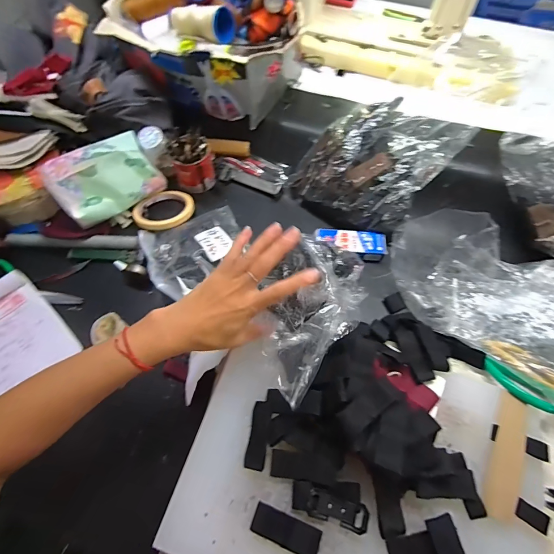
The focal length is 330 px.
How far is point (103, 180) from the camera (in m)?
0.470
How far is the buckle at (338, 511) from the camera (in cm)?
31.8
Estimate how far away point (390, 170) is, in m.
0.457
